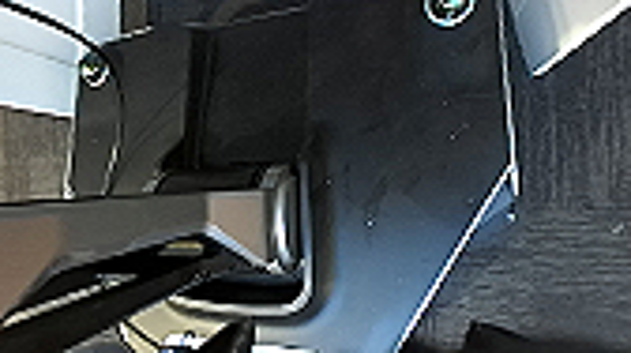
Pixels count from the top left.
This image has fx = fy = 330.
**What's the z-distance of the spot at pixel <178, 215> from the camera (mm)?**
~224 millimeters.

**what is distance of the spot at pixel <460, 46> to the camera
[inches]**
~14.9 inches.

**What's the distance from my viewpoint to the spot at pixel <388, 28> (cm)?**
~40.7 centimeters.

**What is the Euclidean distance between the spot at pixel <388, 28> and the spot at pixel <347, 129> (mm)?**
~137 millimeters.

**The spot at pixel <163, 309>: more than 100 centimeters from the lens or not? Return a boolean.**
False

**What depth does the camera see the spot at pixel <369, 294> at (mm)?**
~375 millimeters.

